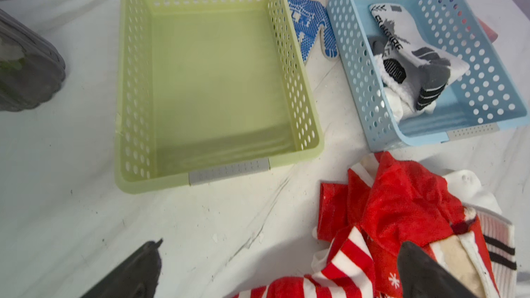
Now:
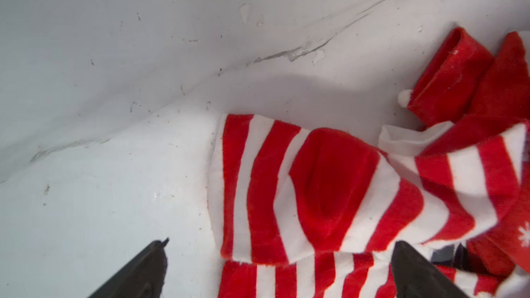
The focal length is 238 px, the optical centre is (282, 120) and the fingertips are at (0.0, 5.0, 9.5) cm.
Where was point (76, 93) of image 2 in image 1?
out of view
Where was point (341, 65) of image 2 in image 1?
[275, 234]
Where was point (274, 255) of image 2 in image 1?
out of view
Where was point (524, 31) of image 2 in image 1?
[353, 165]
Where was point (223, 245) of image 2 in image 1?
out of view
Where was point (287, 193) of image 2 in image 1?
out of view
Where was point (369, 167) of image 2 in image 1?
[300, 291]
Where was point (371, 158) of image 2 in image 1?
[300, 284]
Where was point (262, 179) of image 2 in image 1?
out of view
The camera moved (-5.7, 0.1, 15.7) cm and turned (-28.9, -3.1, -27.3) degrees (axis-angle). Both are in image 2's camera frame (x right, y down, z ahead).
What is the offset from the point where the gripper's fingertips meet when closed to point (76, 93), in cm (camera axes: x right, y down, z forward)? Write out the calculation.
In image 1: out of view, so can't triangulate
Estimated depth ~ 14.7 cm
Right of the camera = (x - centre x) * depth / focal length = (76 - 282) * 14.7 / 238 = -12.7 cm
Down from the camera = (y - centre y) * depth / focal length = (93 - 120) * 14.7 / 238 = -1.7 cm
From the fingertips = (right, down, depth) - fingertips = (-12.7, -1.7, 14.7) - (0.0, 5.0, 9.5) = (-12.7, -6.7, 5.2) cm
Would the fingertips close on that exact spot? no
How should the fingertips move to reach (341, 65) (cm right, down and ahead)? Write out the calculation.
In image 1: (275, 234)
Lens distortion: small, but non-square pixels can throw off triangulation
Estimated depth ~ 16.5 cm
Right of the camera ~ 4.1 cm
Down from the camera ~ -3.6 cm
From the fingertips = (right, down, depth) - fingertips = (4.1, -3.6, 16.5) - (0.0, 5.0, 9.5) = (4.1, -8.6, 7.0) cm
Would the fingertips close on that exact spot? no
